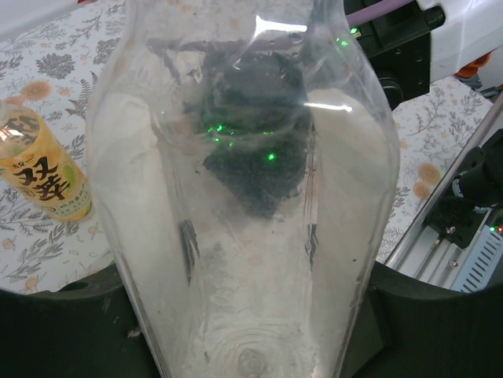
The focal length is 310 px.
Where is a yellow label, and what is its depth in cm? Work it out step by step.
Pixel: (42, 171)
Edges: (16, 188), (65, 151)
Size in the image = √((65 - 16)² + (188 - 151)²) = 61 px
True size ≈ 5.8 cm
Distance from the camera = focal length · true size / size in the image = 310 · 5.8 / 61 = 29.5 cm
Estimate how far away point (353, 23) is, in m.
0.19
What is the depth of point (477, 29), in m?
0.17
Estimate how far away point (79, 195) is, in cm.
36.6
